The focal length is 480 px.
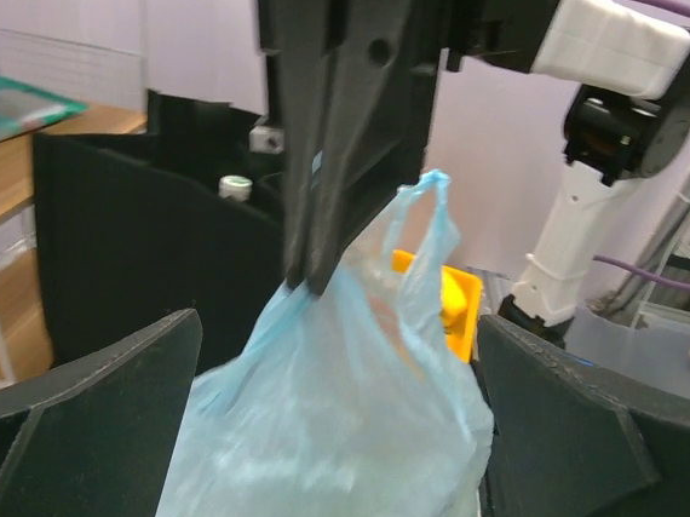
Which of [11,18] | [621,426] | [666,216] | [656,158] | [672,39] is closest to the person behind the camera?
[621,426]

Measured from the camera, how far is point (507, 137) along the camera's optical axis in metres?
0.79

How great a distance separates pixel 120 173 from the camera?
36.6 cm

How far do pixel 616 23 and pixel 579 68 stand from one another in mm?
38

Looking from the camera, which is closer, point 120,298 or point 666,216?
point 120,298

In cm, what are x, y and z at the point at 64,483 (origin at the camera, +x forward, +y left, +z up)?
(7.7, 4.6, -3.7)

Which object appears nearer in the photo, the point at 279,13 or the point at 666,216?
the point at 279,13

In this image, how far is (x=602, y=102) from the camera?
44.0 cm

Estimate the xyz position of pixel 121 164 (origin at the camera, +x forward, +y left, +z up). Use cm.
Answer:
(36.3, 17.2, 7.2)

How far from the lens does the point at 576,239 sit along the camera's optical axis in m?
0.51

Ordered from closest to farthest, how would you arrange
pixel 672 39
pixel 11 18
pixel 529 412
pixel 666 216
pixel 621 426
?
pixel 621 426, pixel 529 412, pixel 672 39, pixel 11 18, pixel 666 216

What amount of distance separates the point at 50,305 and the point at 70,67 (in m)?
0.31

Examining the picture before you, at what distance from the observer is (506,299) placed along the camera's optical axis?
0.61 metres

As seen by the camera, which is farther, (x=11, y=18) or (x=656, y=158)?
(x=11, y=18)

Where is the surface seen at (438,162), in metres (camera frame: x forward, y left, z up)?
(0.819, -0.161, 0.164)

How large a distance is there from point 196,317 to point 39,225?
0.34 meters

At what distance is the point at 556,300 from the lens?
554 mm

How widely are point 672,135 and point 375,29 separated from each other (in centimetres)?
39.6

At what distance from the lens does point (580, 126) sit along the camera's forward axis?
46.0 cm

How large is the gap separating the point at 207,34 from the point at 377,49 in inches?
27.97

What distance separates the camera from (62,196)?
38.3 cm

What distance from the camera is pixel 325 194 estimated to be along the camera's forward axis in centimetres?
15.2

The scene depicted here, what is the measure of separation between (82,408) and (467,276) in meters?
0.73
